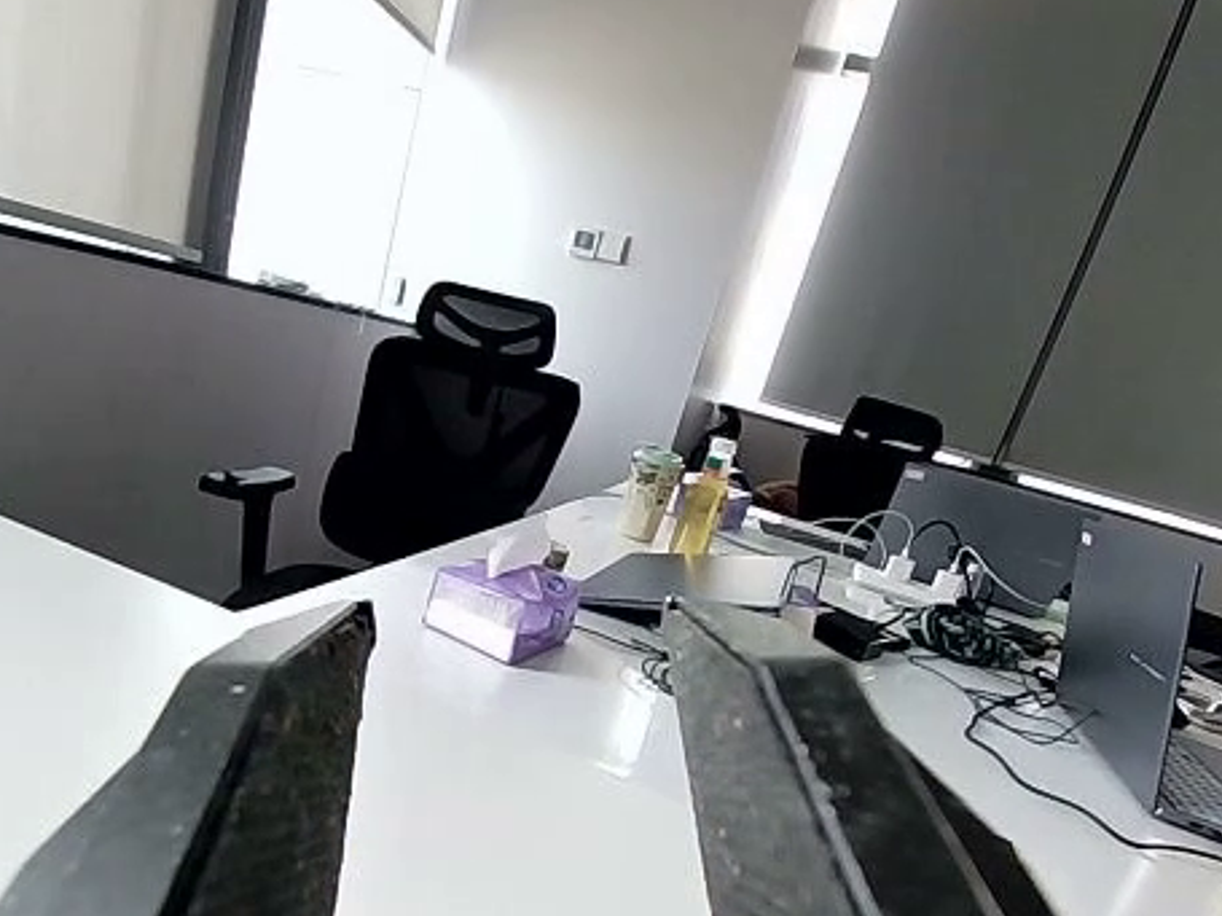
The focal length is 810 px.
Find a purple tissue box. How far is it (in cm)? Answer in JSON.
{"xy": [514, 616], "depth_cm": 68.8}
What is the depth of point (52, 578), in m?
0.612
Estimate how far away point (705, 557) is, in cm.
111.5
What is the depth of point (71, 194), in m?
1.510
